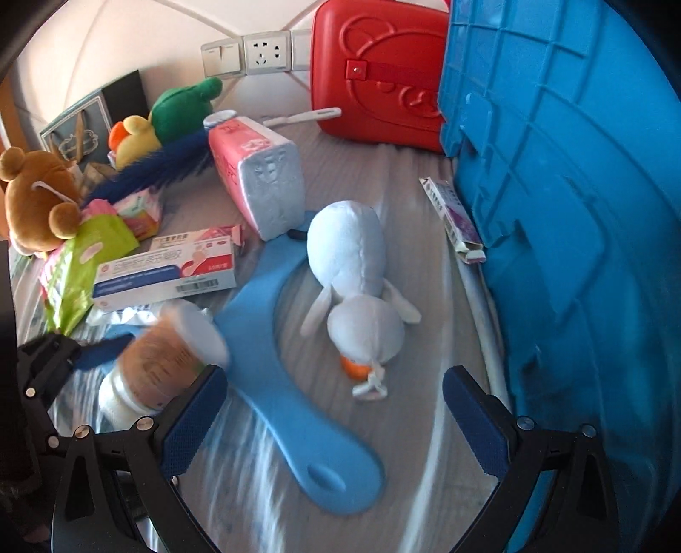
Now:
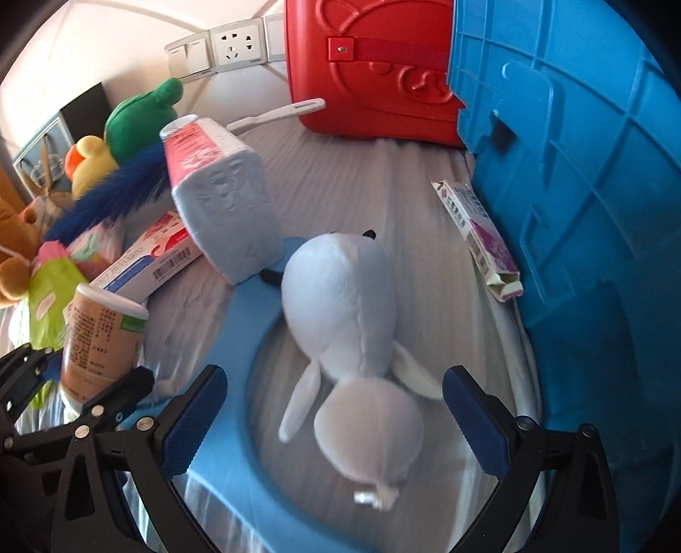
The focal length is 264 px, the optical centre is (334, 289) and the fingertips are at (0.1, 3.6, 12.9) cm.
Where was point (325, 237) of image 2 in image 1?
[341, 202]
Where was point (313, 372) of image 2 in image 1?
[326, 292]
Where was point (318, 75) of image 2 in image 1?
[336, 89]
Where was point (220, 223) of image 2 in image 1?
[265, 192]
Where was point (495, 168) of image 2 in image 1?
[468, 169]
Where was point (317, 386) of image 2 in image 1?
[328, 303]
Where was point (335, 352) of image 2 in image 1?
[343, 275]
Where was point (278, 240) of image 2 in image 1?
[302, 211]
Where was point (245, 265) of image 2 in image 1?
[277, 226]
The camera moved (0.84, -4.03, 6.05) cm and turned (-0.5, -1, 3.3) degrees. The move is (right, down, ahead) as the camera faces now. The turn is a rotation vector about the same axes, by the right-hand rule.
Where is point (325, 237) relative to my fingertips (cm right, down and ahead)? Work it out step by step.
Match in image 1: (341, 202)
Lens distortion: too large to triangulate
Depth by eye ≈ 12.3 cm
Right of the camera = (x − centre x) × depth / focal length = (325 − 334) × 12.3 / 264 = -0.4 cm
Down from the camera = (y − centre y) × depth / focal length = (237 − 289) × 12.3 / 264 = -2.4 cm
From the fingertips = (right, down, depth) − fingertips = (-0.4, -2.4, 12.3) − (0.1, 3.6, 12.9) = (-0.5, -6.0, -0.6) cm
Between the fingers? no
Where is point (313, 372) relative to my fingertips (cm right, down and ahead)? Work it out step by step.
Match in image 1: (326, 292)
Lens distortion: small
With the camera's turn undone = (326, 292) rotated by (0.5, 1, -3.3) degrees = (331, 290)
Parallax in y = 290 − 372 = -82 px
Pixels from centre = 290 − 289 = 1 px
Depth = (focal length × move down − pixels from centre × move ahead) / parallax = (264 × (-4.03) − 1 × 6.05) / (-82) = (-1063.92 − 6.05) / (-82) = -1069.97 / (-82) = 13.0 cm
Right of the camera ≈ -1.1 cm
Down from the camera ≈ 4.3 cm
From the fingertips = (right, down, depth) − fingertips = (-1.1, 4.3, 13.0) − (0.1, 3.6, 12.9) = (-1.2, 0.7, 0.1) cm
Between the fingers? yes
